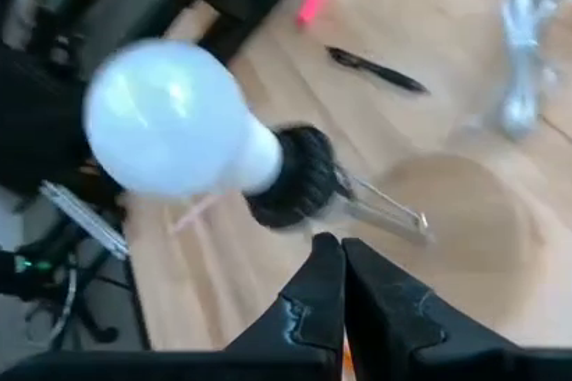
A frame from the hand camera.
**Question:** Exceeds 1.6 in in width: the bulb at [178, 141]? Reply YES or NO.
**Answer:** YES

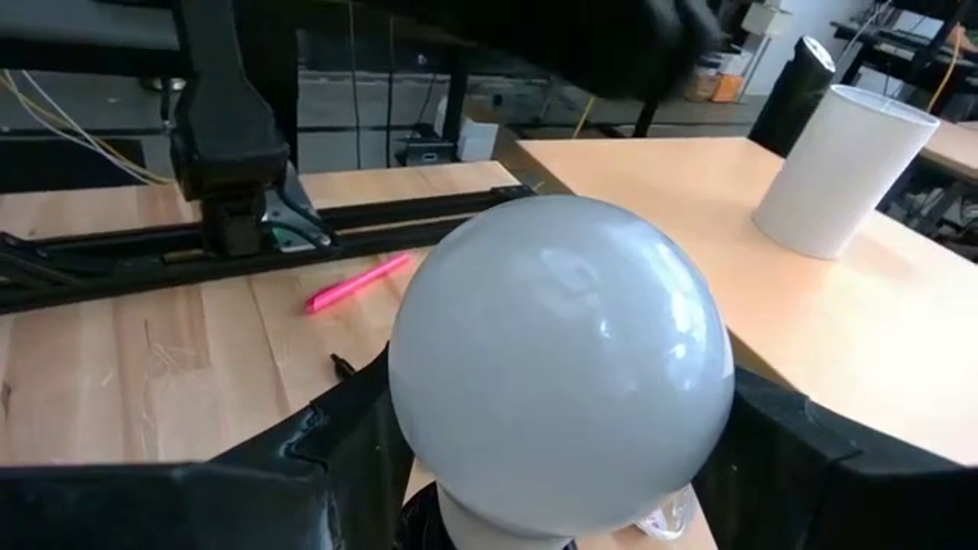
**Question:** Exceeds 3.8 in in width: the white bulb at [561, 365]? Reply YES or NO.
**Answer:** NO

